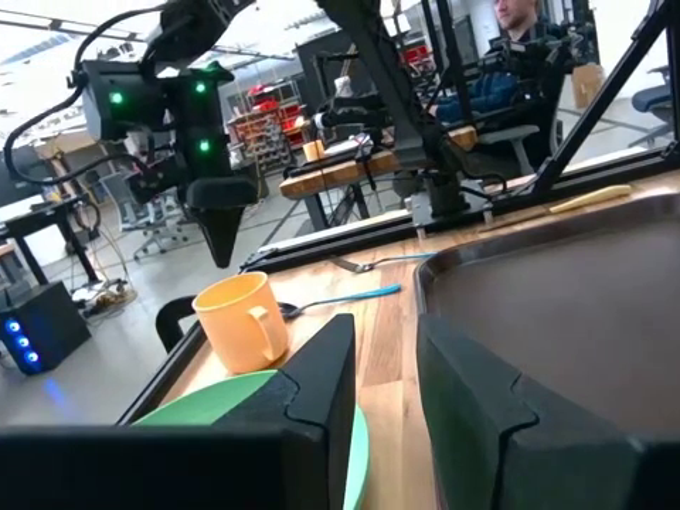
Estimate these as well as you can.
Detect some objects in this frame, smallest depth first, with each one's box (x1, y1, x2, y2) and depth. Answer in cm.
- orange mug: [193, 272, 289, 374]; 48.3 cm
- yellow handled utensil: [477, 184, 633, 232]; 64.0 cm
- office chair: [473, 57, 571, 176]; 180.6 cm
- orange mug: [303, 140, 326, 163]; 210.7 cm

